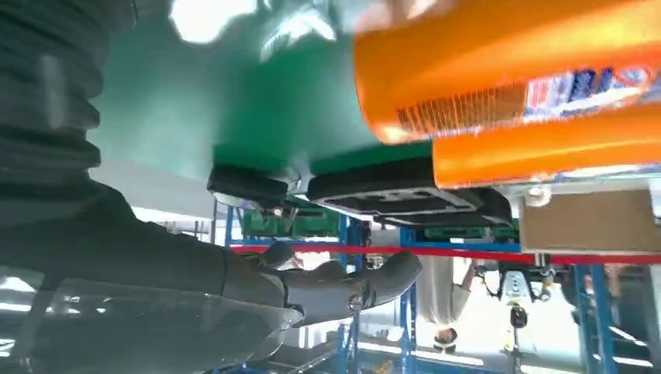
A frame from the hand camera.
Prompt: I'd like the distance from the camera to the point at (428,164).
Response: It's about 0.486 meters away.

